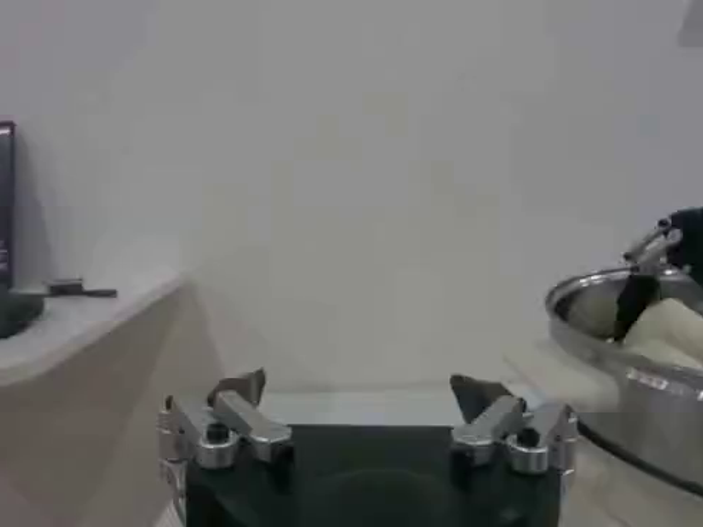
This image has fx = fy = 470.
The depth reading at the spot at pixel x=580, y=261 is 679 millimetres.
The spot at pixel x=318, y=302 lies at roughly 728 millimetres from the camera.
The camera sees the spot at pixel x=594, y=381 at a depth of 312 millimetres.
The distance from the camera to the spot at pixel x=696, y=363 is 404 millimetres.
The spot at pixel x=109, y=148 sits 718 millimetres from the camera.
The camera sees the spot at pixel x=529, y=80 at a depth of 643 millimetres.
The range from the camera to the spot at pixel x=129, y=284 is 673 millimetres.
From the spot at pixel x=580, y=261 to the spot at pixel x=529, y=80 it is 260 millimetres.
